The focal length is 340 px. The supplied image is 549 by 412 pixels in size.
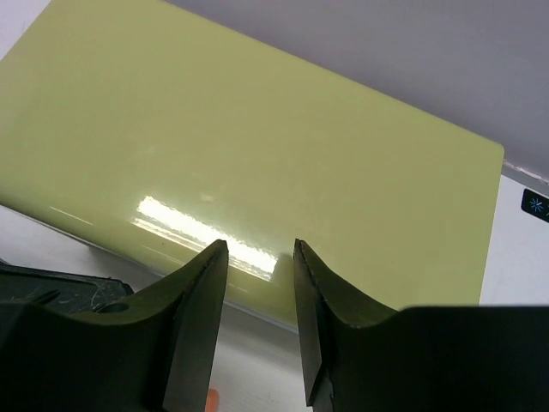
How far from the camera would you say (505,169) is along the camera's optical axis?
0.448 meters

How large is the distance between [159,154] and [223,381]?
0.254 metres

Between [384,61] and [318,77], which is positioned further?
[384,61]

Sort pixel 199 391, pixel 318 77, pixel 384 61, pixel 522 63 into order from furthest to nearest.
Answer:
pixel 384 61 → pixel 522 63 → pixel 318 77 → pixel 199 391

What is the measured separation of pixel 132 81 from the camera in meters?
0.178

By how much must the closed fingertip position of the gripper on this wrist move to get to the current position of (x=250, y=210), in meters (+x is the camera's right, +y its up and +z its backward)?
(-0.006, 0.017, -0.018)

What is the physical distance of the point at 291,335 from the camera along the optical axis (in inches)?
13.77

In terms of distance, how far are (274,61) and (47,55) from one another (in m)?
0.122

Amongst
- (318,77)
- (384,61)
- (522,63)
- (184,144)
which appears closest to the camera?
(184,144)

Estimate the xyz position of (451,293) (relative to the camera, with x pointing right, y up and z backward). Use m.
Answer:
(0.089, -0.041, -0.168)

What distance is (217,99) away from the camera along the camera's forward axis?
182 millimetres

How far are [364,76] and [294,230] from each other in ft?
1.116

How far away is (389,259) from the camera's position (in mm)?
169

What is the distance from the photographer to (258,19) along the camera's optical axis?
1.398ft

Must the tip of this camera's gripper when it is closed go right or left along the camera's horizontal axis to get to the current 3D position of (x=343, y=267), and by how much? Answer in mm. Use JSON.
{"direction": "right", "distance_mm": 40}

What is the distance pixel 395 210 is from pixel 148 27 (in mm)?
171

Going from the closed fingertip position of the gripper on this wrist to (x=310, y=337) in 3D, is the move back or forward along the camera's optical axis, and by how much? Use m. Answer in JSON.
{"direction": "back", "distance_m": 0.059}

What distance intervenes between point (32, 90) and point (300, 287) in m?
0.167

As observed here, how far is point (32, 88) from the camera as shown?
0.169 m

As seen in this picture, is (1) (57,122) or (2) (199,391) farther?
(1) (57,122)

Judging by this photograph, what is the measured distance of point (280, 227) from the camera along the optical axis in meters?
0.167

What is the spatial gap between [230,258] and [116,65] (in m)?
0.121

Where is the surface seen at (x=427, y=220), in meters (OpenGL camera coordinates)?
(0.081, -0.005, -0.178)

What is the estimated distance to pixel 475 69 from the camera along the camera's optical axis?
1.188 feet

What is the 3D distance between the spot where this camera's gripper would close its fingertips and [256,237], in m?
0.015

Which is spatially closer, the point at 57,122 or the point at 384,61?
the point at 57,122

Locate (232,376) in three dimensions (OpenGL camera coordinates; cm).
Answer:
(-4.2, -16.4, -33.2)
